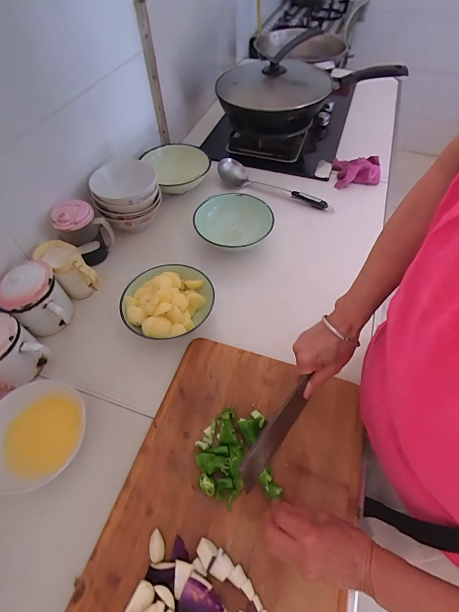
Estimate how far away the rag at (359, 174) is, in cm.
88.1
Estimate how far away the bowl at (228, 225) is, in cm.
72.8
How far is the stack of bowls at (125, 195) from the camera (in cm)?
75.4
